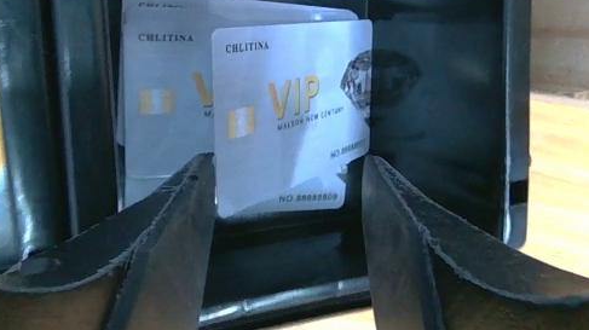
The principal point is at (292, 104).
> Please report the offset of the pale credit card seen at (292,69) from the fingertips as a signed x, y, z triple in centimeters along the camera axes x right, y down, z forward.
[0.1, -3.0, 3.9]
